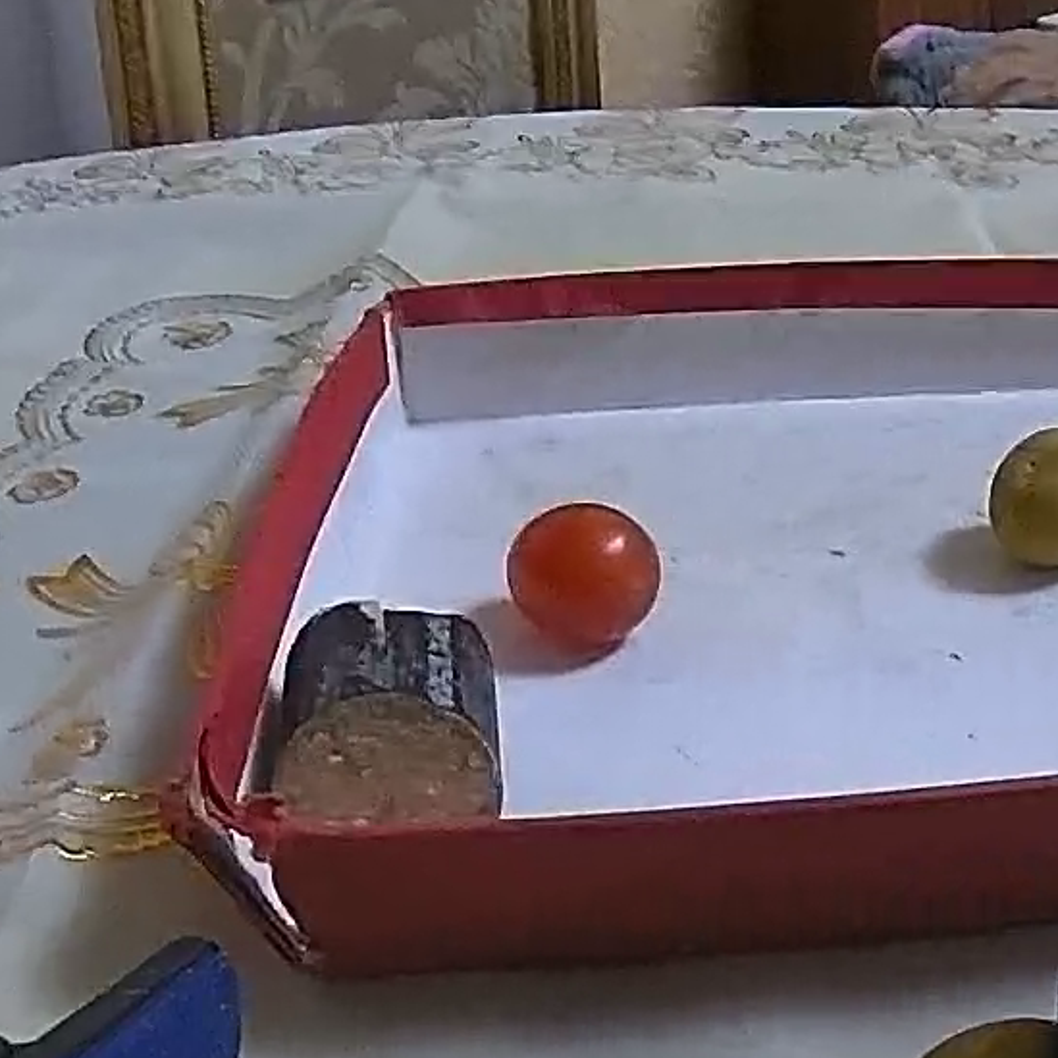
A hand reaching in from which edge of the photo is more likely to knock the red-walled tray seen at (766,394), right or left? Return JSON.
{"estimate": "right"}

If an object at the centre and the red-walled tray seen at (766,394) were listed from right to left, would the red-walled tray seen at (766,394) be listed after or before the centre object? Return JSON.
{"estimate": "before"}

